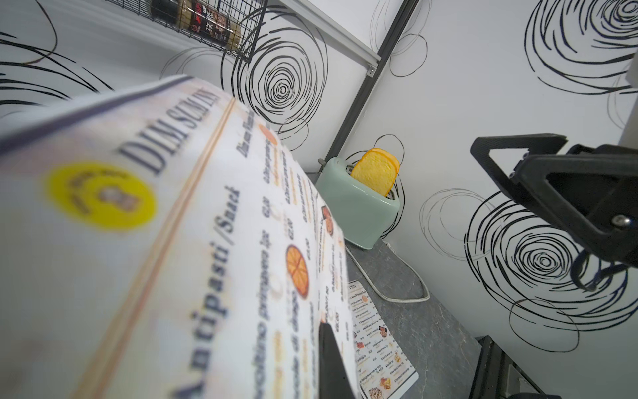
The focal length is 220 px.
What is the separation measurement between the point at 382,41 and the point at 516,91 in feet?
1.344

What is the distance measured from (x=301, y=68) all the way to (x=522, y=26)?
534 mm

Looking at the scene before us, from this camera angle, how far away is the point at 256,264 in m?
0.061

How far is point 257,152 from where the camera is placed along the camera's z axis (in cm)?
8.6

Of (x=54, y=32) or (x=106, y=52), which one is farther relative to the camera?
(x=106, y=52)

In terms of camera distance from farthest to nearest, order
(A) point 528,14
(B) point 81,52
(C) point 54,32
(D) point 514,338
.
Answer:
(D) point 514,338 > (A) point 528,14 > (B) point 81,52 > (C) point 54,32

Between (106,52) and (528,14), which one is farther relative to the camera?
(528,14)

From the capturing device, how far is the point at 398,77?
2.417ft

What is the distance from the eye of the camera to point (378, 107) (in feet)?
2.589

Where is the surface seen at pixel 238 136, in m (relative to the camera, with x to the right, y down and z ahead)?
(-0.029, -0.022, 0.082)

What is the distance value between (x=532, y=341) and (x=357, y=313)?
1.544 feet

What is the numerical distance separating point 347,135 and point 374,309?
0.599m

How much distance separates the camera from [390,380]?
0.400 meters

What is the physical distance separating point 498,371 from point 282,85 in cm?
86.7

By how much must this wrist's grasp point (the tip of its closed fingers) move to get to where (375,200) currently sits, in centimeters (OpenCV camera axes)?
(14.7, -5.4, 46.6)

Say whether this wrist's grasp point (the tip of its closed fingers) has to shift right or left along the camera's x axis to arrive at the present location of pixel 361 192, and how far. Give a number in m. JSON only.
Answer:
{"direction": "right", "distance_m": 0.111}

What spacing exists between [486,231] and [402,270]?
0.789 ft

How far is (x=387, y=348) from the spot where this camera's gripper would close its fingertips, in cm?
43.9

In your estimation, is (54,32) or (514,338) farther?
(514,338)

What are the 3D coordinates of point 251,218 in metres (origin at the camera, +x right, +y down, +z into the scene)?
(-0.020, 0.005, 0.067)

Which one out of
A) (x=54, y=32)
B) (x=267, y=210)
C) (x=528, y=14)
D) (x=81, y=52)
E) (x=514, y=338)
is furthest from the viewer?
(x=514, y=338)

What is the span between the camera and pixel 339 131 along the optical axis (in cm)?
87.5

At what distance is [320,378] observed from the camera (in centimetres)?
6.4

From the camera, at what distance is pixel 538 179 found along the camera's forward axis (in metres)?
0.155

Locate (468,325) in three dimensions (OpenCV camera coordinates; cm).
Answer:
(43.8, 33.4, 64.4)

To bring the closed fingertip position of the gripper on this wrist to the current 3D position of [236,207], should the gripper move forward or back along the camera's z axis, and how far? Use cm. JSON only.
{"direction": "back", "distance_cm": 3.0}

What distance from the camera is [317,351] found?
72 mm
